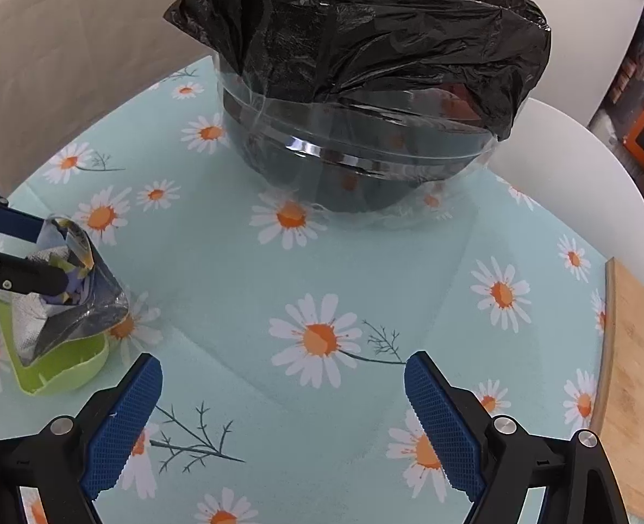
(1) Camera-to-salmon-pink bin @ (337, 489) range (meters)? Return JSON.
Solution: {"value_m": null}
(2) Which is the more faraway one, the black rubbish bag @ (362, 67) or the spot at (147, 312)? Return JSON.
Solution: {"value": "spot at (147, 312)"}
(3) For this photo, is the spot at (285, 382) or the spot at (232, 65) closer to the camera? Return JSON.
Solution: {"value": "spot at (232, 65)"}
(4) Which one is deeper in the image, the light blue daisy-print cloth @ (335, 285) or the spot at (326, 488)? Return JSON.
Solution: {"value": "light blue daisy-print cloth @ (335, 285)"}
